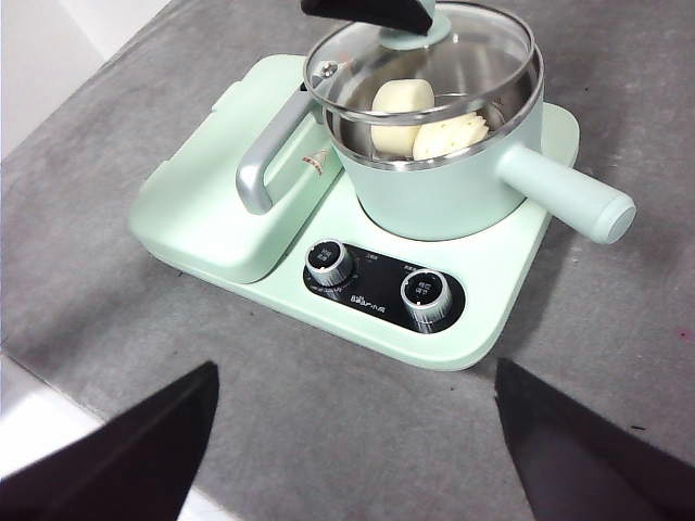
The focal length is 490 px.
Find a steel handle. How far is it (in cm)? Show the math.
Position in the image: (262, 163)
Opposite edges: (245, 206), (300, 90)
Span in pixels = √((300 - 245)² + (206 - 90)²) = 128 px
Real span ≈ 11.0 cm
Depth = focal length × real span / span in pixels = 490 × 11.0 / 128 = 42.1 cm
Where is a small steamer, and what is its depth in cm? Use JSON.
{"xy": [446, 179], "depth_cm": 32.3}
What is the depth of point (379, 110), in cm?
37.3
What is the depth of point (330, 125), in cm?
35.6
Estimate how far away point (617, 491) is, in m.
0.07
